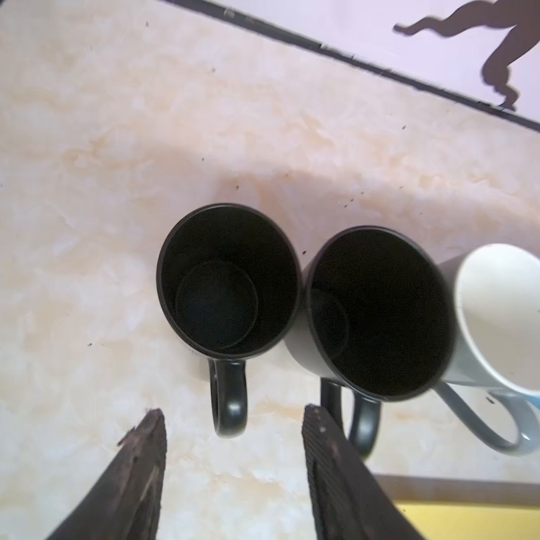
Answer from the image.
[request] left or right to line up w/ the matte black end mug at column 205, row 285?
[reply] Left, I think.
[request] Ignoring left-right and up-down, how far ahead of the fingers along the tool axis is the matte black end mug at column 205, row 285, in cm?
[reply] 14.9 cm more.
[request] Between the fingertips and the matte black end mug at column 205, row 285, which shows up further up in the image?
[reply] The matte black end mug at column 205, row 285 is further up in the image.
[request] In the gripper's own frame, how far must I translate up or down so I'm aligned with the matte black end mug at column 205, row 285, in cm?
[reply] You'd move 4.2 cm down.
